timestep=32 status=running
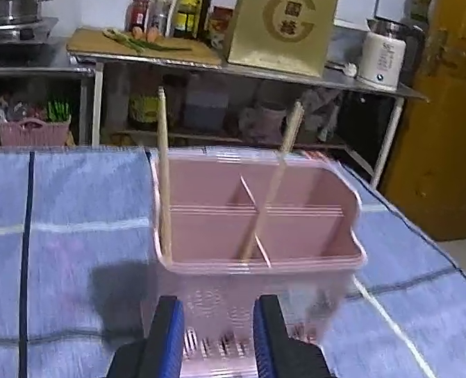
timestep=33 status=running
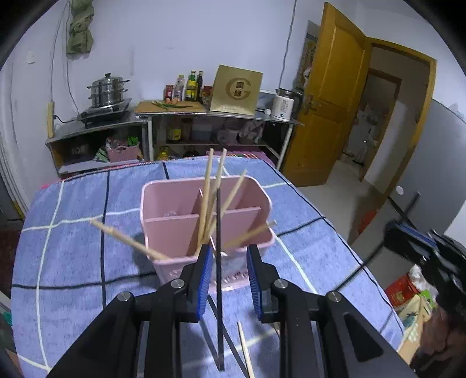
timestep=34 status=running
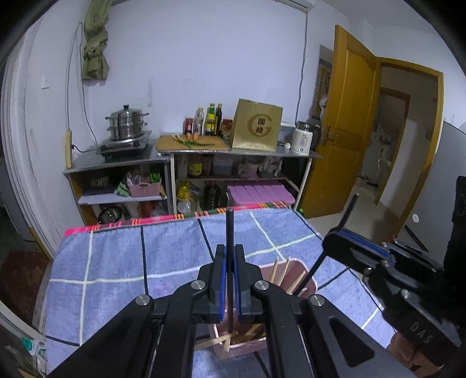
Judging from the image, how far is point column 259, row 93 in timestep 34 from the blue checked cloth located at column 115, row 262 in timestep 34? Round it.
Around 5 feet, point to point.
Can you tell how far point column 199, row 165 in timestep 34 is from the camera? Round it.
Around 5 feet.
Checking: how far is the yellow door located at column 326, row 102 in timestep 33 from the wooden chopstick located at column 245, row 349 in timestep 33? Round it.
roughly 6 feet
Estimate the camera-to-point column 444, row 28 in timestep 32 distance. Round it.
5 feet or so.
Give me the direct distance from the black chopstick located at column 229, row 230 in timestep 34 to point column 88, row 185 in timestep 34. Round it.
Straight line: 4 feet.
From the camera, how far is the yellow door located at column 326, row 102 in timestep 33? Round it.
Somewhere near 4 feet.
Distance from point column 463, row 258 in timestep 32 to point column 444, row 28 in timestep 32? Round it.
4 feet or so.
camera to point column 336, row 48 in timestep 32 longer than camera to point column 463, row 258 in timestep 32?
no
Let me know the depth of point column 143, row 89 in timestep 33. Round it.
Close to 4 feet.
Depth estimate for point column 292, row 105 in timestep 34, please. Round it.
It's about 5 feet away.
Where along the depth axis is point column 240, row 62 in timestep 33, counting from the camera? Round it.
The camera is 4 feet from point column 240, row 62 in timestep 33.
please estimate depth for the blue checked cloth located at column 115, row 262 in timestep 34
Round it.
The blue checked cloth located at column 115, row 262 in timestep 34 sits about 1 foot away.
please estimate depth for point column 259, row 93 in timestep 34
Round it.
I'd say 4 feet.
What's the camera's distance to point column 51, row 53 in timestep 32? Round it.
Maybe 4 feet.
